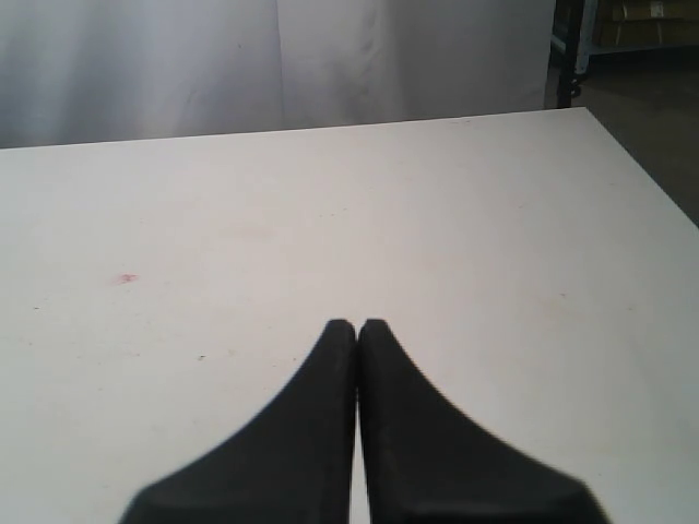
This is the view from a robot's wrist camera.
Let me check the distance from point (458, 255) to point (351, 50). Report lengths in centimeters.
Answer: 42.8 cm
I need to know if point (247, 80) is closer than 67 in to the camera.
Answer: yes
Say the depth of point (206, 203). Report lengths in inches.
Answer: 21.4 in, roughly.
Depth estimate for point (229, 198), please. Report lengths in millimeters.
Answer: About 549 mm from the camera.
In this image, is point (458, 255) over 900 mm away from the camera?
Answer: no
